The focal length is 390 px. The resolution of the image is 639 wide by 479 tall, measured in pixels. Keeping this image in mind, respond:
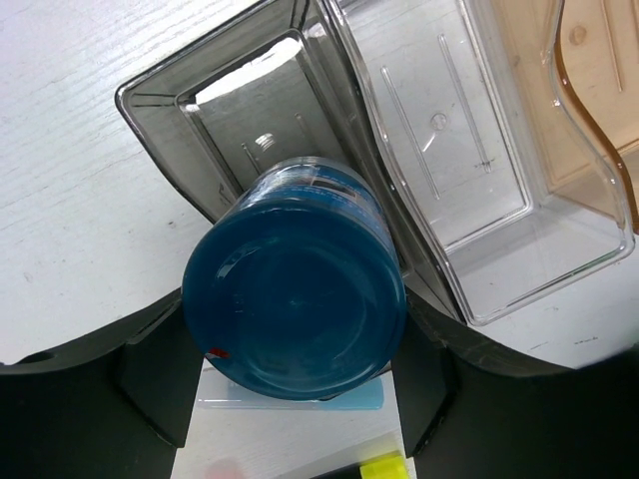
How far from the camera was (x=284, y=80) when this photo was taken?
196 millimetres

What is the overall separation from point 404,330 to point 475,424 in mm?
47

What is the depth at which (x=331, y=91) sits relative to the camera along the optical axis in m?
0.199

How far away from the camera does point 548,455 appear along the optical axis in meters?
0.050

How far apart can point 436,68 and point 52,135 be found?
0.653ft

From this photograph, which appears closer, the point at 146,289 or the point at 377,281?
the point at 377,281

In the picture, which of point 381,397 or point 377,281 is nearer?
point 377,281

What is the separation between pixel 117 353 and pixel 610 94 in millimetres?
263

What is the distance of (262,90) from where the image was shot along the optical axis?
7.75 inches

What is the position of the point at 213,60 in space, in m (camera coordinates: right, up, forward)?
(-0.047, 0.087, 0.186)

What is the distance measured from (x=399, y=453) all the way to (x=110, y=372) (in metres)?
0.276

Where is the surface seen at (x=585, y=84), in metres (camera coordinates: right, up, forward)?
(0.147, 0.086, 0.208)

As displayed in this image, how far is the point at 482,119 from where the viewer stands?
21.1 centimetres

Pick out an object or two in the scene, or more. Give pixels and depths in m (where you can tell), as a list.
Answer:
- clear bin (439, 150)
- dark grey bin (161, 131): 0.157 m
- tan bin (589, 100)
- small blue round roll (295, 289): 0.109 m

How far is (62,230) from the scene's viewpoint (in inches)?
8.44

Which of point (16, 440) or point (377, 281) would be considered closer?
point (16, 440)

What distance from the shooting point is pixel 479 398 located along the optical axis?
62 millimetres

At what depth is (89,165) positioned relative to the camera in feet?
0.668
